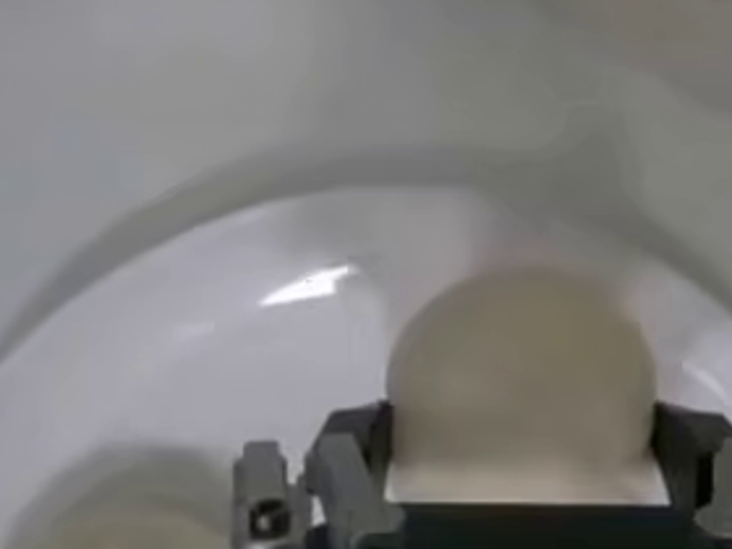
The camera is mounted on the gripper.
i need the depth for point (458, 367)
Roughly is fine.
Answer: Estimated at 231 millimeters.
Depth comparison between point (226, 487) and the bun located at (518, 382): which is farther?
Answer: Point (226, 487), I'd say.
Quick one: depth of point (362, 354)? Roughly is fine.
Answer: Around 284 millimeters.
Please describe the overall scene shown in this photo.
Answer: The photo shows a close view of a shiny white plate on a pale surface. A smooth, rounded, beige item resembling a bun sits between the dark jaws of a gripper at the lower right. Part of another pale, rounded item is visible in the lower left corner.
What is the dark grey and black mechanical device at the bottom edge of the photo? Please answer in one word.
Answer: Gripper
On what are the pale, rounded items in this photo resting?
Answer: They are resting on a glossy white plate.
